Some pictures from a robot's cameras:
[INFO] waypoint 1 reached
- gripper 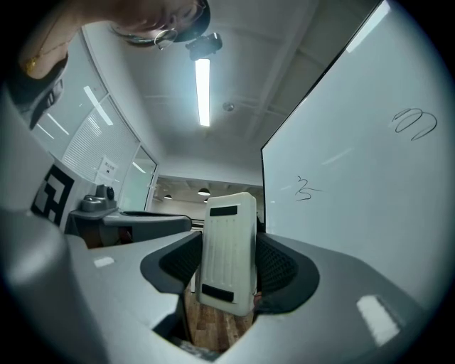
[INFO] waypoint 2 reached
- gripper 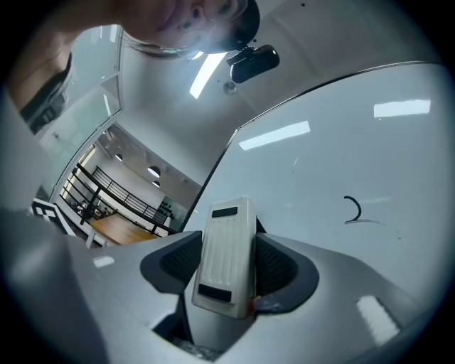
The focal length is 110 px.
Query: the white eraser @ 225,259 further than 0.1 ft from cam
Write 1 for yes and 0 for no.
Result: 1
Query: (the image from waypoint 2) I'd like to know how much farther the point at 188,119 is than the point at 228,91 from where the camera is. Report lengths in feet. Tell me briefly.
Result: Roughly 2.1 ft farther from the camera.
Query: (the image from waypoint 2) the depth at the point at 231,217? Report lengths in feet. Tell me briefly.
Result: 0.3 ft from the camera.
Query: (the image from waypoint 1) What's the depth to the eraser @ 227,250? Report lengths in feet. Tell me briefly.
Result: It's about 0.3 ft away.
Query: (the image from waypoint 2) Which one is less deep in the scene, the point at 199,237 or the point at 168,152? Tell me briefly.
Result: Should be the point at 199,237.
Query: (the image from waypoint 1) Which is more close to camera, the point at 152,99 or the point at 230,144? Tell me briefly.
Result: That's the point at 152,99.
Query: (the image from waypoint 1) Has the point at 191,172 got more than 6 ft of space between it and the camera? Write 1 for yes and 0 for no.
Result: 1
